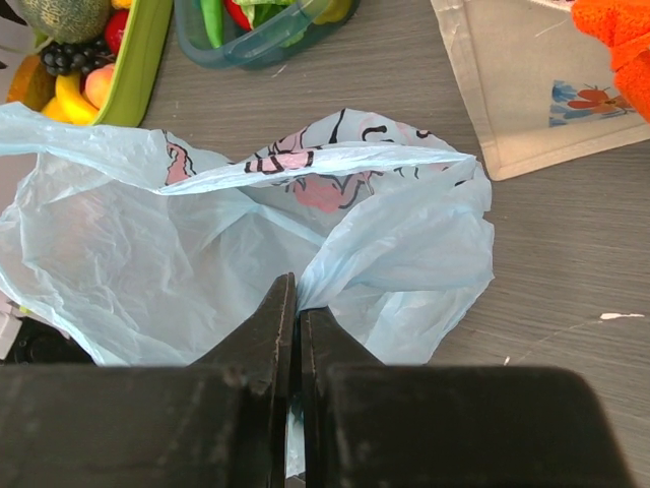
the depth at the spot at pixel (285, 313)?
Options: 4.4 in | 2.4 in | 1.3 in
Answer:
4.4 in
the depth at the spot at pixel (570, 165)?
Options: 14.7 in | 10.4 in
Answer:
14.7 in
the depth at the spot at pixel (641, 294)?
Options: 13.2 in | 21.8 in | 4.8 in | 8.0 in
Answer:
13.2 in
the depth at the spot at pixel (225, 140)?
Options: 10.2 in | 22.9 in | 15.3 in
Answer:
22.9 in
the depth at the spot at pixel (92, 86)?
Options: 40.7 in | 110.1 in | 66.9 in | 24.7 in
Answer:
24.7 in
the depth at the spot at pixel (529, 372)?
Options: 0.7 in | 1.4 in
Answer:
1.4 in
